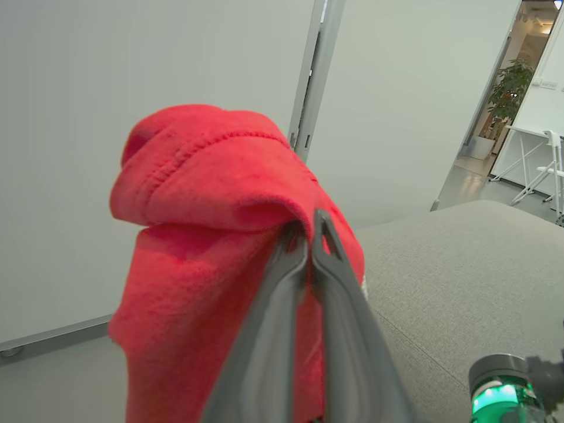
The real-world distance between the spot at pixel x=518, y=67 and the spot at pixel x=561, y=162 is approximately 144 centimeters.
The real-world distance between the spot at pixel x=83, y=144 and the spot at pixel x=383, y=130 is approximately 81 centimeters.
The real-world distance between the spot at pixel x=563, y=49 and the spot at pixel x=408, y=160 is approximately 331 centimeters.
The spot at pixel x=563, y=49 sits 272 centimeters from the camera.
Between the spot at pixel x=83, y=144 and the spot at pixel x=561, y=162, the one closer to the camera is the spot at pixel x=83, y=144.
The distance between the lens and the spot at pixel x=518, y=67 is 337 centimeters.
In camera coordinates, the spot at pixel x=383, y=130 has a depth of 93 centimeters.
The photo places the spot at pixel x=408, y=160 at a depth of 108 centimeters.
